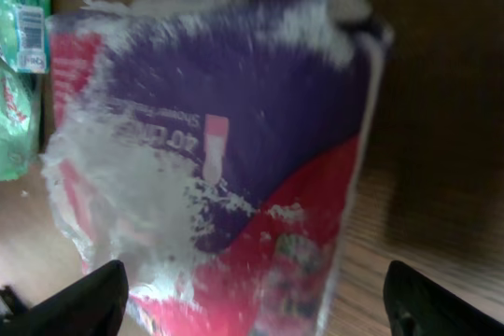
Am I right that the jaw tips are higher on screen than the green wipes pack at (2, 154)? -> No.
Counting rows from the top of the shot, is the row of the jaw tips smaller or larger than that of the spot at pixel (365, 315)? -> The row number is smaller for the jaw tips.
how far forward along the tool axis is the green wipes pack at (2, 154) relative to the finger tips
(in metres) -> 0.174m or so.
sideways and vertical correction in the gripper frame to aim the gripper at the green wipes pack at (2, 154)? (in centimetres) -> The gripper should go 22.3cm to the left and 3.0cm down.
